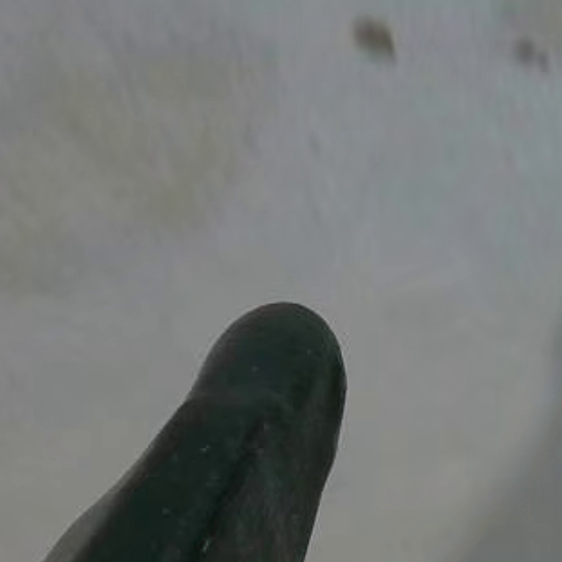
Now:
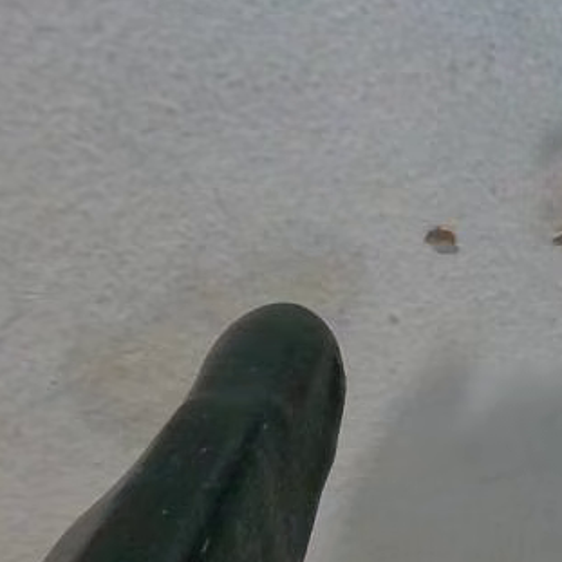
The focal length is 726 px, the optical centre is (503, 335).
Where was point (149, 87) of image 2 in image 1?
out of view
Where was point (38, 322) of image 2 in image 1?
out of view
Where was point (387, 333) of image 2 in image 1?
[307, 163]
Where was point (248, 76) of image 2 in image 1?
out of view
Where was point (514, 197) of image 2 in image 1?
out of view
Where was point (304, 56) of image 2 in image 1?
out of view
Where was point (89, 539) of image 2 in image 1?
on the gripper
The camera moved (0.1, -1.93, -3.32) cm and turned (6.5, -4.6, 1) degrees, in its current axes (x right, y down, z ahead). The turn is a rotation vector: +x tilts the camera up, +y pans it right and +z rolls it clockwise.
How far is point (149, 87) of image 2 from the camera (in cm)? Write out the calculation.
Same point in image 1: out of view, so can't triangulate
Depth by eye ≈ 16.6 cm
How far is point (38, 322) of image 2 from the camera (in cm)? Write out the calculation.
Same point in image 1: out of view, so can't triangulate
Depth by eye ≈ 18.4 cm
